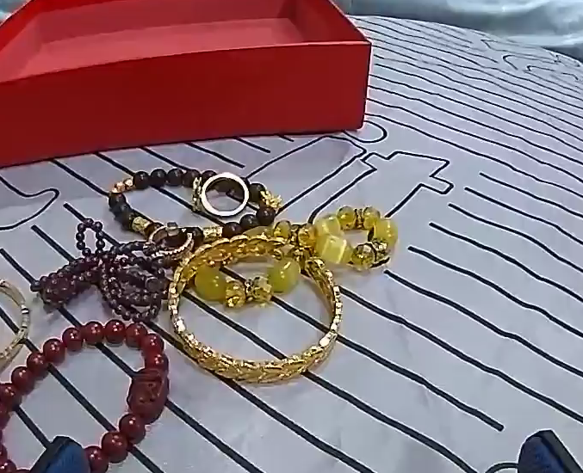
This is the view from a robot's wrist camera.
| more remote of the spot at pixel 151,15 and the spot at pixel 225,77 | The spot at pixel 151,15 |
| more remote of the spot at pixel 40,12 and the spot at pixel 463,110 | The spot at pixel 40,12 |
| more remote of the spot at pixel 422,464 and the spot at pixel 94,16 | The spot at pixel 94,16 |
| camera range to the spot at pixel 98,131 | 0.264 m |
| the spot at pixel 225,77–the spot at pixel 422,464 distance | 0.198 m |
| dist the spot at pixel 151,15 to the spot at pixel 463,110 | 0.295 m |
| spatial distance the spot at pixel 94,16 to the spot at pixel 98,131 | 0.245 m |
